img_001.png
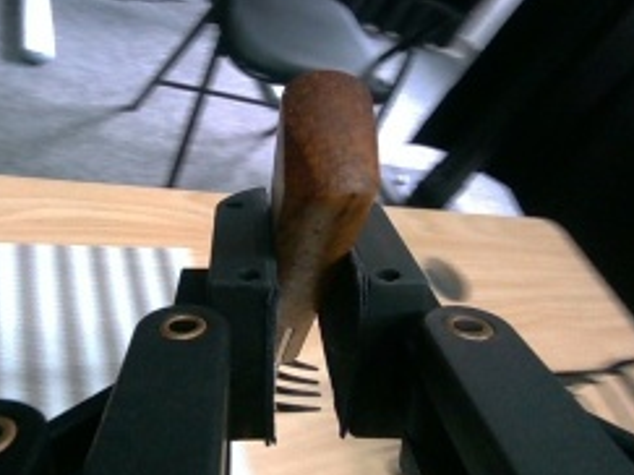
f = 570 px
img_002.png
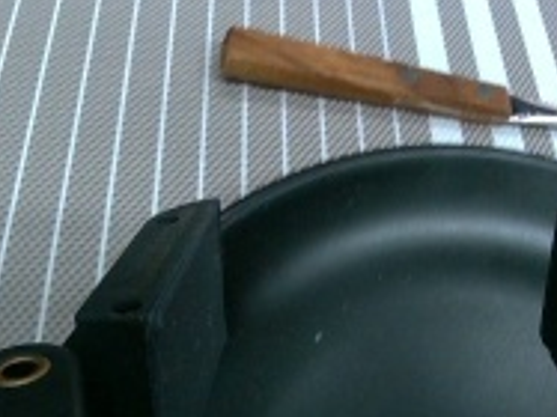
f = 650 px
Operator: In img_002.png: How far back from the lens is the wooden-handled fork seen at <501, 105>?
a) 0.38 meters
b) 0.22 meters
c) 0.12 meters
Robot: b
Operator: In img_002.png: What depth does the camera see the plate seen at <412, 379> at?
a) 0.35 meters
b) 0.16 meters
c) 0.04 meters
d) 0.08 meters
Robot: b
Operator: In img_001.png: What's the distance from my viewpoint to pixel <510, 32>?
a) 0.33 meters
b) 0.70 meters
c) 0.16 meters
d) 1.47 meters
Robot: d
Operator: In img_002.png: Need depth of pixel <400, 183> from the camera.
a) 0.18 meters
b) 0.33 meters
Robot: a
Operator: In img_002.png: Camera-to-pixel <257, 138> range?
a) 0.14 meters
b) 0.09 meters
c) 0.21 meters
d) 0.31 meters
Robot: c
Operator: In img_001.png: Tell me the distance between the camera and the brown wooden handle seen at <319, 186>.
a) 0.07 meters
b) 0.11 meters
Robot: a
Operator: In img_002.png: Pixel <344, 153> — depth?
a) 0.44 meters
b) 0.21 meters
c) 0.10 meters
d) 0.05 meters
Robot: b
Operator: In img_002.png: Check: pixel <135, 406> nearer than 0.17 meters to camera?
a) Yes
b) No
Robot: a
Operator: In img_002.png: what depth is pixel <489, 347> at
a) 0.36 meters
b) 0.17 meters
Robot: b
